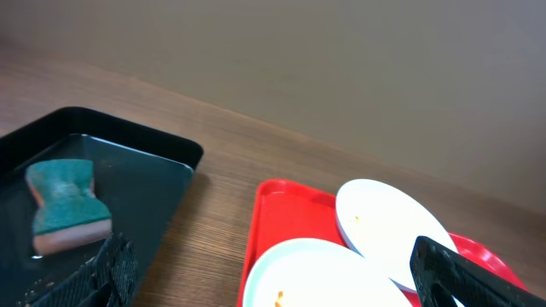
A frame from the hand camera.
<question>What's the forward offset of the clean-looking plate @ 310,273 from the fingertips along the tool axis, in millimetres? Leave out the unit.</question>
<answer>145</answer>
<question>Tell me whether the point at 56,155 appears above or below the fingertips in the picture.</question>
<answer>above</answer>
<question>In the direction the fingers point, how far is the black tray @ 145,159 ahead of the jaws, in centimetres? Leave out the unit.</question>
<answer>25.9</answer>
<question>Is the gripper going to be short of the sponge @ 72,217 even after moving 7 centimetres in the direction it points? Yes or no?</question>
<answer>yes</answer>
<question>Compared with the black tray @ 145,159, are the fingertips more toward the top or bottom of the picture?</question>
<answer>bottom</answer>
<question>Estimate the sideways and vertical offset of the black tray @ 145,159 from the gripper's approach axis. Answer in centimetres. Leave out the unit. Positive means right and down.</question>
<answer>-17.2, 9.6</answer>
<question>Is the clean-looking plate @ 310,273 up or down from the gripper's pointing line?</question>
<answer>down</answer>
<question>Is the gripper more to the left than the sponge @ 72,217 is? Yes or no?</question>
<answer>no</answer>
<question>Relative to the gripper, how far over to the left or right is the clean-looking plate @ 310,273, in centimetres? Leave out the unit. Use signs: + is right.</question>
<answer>4.0</answer>
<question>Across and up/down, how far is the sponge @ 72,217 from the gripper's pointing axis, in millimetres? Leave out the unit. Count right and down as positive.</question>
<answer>-170, 79</answer>
